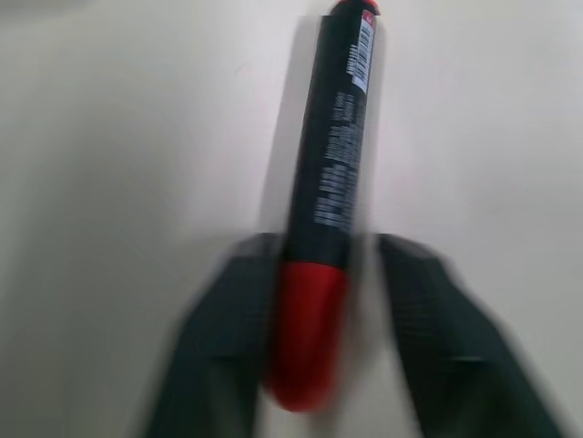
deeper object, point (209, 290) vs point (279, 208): Point (279, 208).
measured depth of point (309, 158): 9.7 cm.
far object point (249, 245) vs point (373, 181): Point (373, 181).
